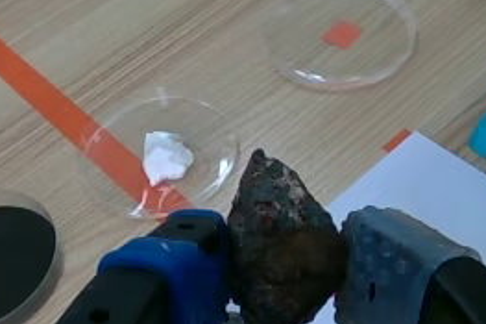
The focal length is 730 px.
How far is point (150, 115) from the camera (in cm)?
43.5
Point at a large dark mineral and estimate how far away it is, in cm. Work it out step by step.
Location: (289, 250)
Edges: (233, 202), (319, 309)
Apparent span = sqrt((319 - 233)^2 + (309 - 202)^2) = 137 px
Actual span: about 2.6 cm
Depth = focal length * actual span / apparent span = 730 * 2.6 / 137 = 13.9 cm
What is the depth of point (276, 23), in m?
0.465
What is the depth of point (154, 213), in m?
0.392
